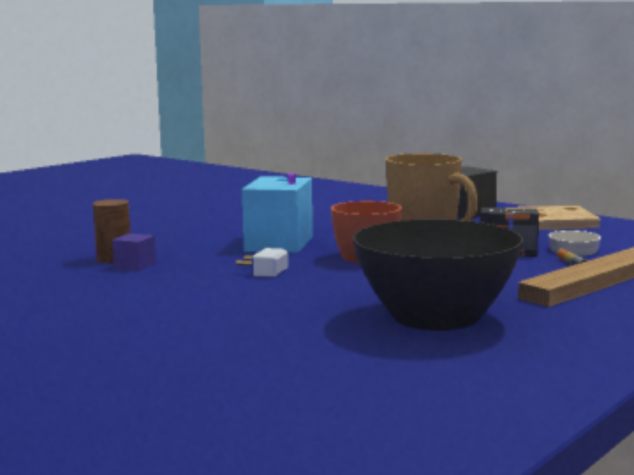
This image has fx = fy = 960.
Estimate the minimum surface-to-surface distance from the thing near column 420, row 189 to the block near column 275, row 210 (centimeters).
8.2 cm
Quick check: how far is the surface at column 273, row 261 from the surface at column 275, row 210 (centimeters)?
10.3 cm
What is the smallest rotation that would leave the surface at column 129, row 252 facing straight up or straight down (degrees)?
90°
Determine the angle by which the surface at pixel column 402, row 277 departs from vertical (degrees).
20°
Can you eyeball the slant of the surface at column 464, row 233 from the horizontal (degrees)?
76°
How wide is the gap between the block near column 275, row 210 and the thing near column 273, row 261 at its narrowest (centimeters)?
6.2 cm
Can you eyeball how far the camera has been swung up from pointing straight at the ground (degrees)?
77°
